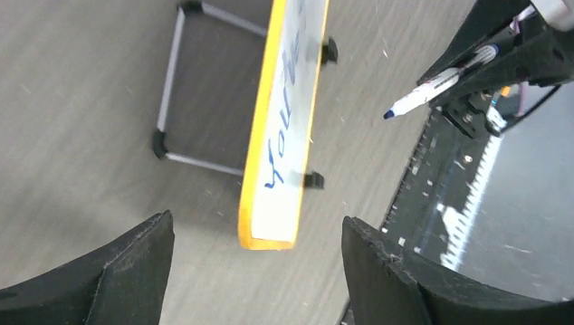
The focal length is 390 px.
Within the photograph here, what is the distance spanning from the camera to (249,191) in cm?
17.8

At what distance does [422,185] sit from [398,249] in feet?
1.35

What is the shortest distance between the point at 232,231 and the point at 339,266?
131 mm

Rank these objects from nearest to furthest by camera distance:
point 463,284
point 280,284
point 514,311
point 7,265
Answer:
point 514,311 → point 463,284 → point 7,265 → point 280,284

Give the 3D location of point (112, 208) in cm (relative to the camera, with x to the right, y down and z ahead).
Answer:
(-14.6, 3.9, 31.7)

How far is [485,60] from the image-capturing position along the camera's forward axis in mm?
243

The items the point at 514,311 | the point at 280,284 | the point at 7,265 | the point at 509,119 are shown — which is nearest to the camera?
the point at 514,311

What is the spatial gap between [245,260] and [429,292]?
0.31 meters

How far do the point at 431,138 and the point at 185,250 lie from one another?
340 millimetres

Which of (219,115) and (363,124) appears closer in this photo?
(219,115)

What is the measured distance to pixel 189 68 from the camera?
0.36 metres

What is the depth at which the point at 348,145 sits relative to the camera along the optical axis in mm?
446

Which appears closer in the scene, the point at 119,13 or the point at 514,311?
the point at 514,311

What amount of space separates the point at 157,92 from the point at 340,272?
0.859 feet

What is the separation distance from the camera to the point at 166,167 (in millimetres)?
343

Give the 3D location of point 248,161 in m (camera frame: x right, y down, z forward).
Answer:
(-0.018, 0.000, 0.179)

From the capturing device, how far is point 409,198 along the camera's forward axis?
0.48 m

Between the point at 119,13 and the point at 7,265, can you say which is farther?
the point at 119,13

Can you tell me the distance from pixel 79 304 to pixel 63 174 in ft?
0.89

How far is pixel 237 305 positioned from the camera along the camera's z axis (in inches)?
14.23

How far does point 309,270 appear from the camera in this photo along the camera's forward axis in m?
0.40

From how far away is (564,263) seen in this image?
624mm

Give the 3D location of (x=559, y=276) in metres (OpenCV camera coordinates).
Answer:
(0.415, 0.175, 0.613)
